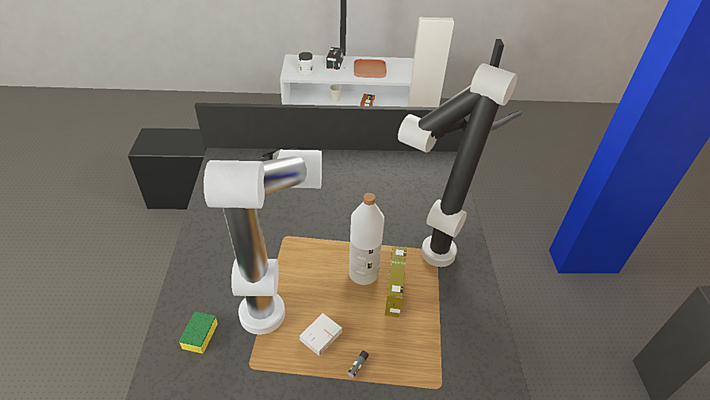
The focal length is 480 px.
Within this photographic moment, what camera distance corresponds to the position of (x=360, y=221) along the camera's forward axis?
1.245 metres

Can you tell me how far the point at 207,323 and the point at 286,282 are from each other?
251 millimetres

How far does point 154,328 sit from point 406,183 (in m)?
0.935

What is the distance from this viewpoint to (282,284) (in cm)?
139.7

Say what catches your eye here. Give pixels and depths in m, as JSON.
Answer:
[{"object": "sponge", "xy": [198, 332], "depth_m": 1.235}, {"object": "bottle", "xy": [365, 241], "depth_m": 1.275}, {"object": "box", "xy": [395, 282], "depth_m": 1.300}]

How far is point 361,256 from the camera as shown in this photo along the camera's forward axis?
4.331 feet

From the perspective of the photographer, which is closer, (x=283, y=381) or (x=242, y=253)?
(x=242, y=253)

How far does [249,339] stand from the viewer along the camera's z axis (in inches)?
49.97

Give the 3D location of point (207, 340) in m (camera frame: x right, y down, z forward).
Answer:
(-0.381, 0.362, 1.245)

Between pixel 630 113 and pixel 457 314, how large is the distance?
4.146 feet

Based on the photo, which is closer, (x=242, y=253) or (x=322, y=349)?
(x=242, y=253)

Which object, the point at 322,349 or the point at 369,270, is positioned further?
the point at 369,270

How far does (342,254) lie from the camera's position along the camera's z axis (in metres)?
1.486

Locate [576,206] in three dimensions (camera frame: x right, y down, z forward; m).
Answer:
(1.114, 0.034, 2.431)

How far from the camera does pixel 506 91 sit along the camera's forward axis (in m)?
1.159

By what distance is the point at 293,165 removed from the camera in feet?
3.604

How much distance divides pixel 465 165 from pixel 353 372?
1.971 feet

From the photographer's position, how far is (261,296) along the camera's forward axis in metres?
1.204
